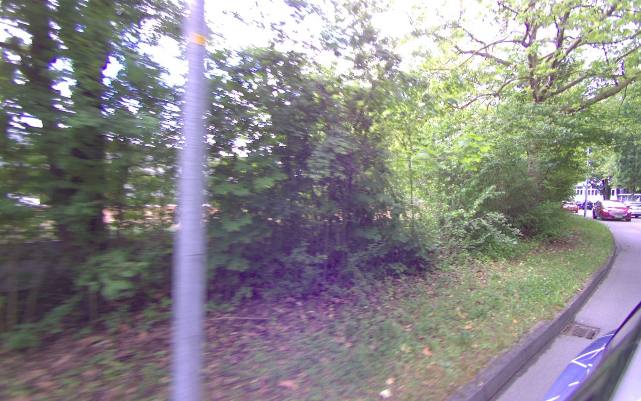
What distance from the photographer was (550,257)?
7.09 m

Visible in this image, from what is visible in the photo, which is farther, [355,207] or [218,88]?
[355,207]

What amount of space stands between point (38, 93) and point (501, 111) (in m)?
7.40

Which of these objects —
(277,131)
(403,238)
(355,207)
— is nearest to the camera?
(277,131)

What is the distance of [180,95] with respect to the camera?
3.08 meters

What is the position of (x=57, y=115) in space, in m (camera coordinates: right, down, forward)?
(-1.89, -0.57, 2.42)

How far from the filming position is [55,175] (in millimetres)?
2636

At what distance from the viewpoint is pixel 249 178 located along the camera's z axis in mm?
3696

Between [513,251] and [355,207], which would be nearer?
[355,207]

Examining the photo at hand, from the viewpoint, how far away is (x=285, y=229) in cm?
412

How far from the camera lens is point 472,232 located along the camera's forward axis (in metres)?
7.47

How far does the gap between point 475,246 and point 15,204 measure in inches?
293

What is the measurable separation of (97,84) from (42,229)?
126 centimetres

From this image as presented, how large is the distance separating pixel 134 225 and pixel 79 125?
1899 mm

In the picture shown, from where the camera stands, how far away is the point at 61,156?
2.38m

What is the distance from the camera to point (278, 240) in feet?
15.4

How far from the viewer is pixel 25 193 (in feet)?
8.42

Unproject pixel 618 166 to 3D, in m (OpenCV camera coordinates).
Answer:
(38.63, -3.64, 42.33)

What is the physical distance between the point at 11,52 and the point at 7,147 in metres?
0.79

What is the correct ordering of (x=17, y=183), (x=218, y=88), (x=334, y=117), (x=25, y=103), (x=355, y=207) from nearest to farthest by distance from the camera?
(x=218, y=88) < (x=25, y=103) < (x=17, y=183) < (x=334, y=117) < (x=355, y=207)

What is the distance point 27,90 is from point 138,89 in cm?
74

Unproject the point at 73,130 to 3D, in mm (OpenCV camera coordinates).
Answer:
(-1793, -470, 2450)

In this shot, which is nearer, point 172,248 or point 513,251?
point 172,248
